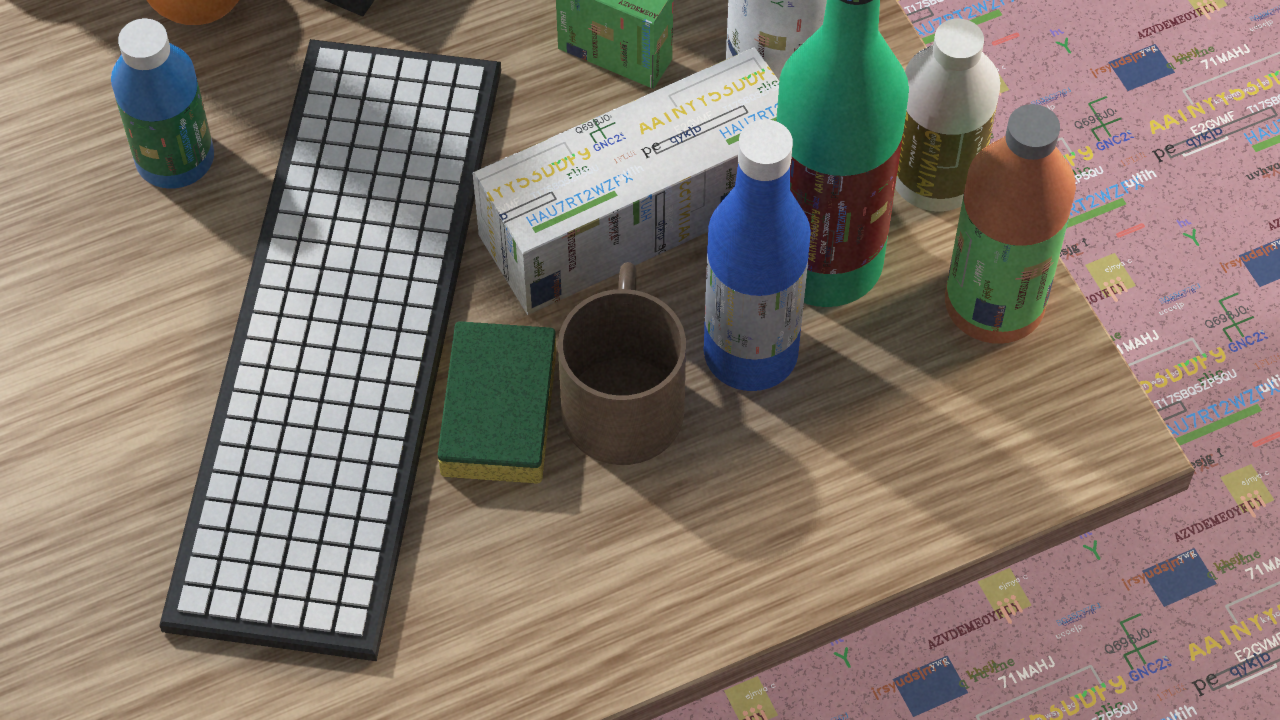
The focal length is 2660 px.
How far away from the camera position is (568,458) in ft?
5.392

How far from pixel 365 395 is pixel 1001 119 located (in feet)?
4.025

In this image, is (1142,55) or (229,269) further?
(1142,55)

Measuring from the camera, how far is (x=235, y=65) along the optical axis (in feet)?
5.880

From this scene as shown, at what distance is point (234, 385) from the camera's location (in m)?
1.650

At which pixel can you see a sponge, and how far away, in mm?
[497, 402], 1632 mm

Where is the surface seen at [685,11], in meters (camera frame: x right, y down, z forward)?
(0.031, -0.237, 1.814)

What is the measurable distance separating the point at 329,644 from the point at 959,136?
0.499 meters

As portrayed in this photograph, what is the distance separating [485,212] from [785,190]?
246 millimetres

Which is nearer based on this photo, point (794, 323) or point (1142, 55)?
point (794, 323)

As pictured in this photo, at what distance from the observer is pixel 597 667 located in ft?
5.164

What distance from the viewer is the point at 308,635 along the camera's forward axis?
5.148 ft

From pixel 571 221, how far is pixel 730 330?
0.122 m

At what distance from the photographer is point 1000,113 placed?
2719mm

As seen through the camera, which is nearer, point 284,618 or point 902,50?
point 284,618

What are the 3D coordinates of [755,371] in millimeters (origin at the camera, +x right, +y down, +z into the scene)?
(71, 7, 1645)

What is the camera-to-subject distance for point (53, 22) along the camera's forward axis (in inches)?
71.27

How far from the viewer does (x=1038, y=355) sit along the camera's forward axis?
1680 mm
